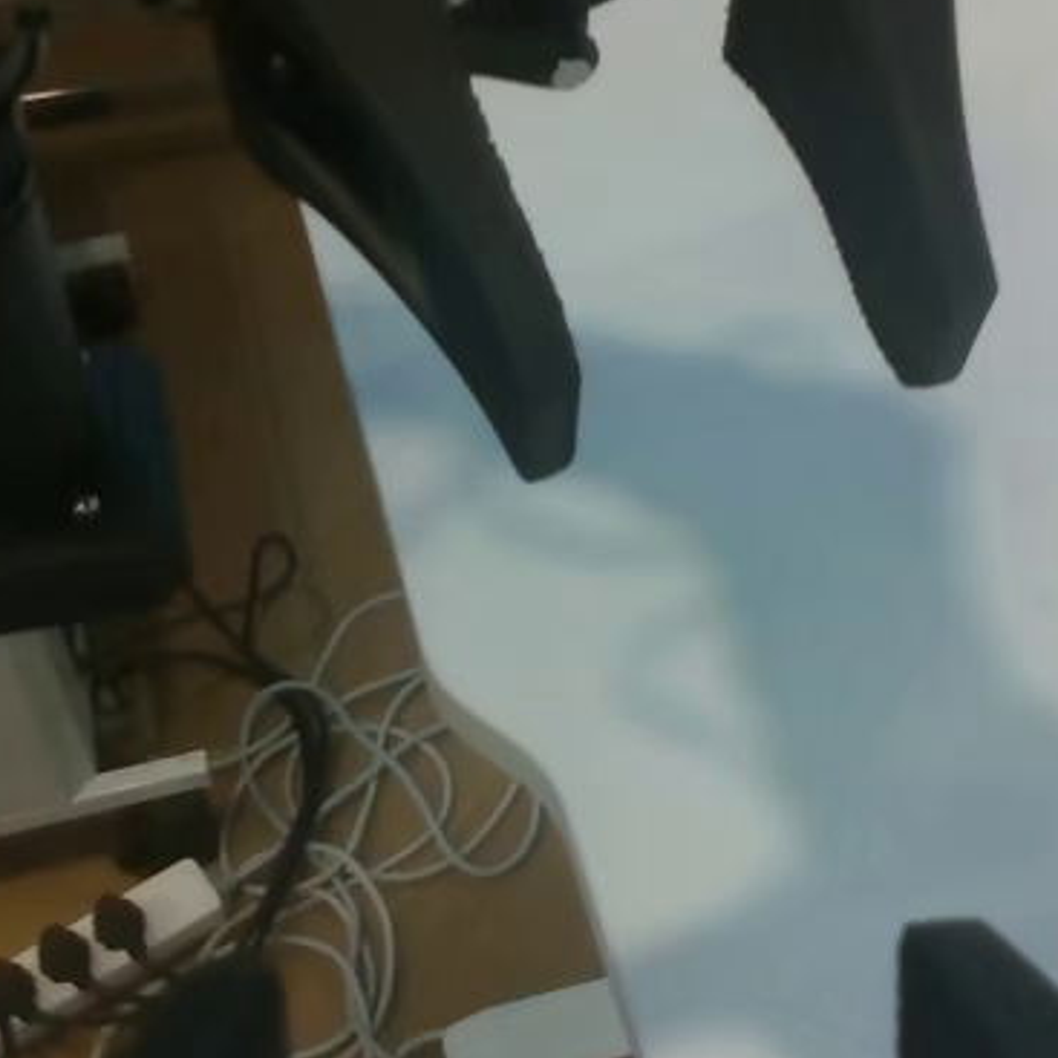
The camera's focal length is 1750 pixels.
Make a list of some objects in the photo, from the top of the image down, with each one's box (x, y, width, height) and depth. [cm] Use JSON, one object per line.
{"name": "black power plug", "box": [92, 894, 58, 72], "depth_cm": 134.7}
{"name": "black power plug", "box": [37, 925, 58, 67], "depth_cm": 132.9}

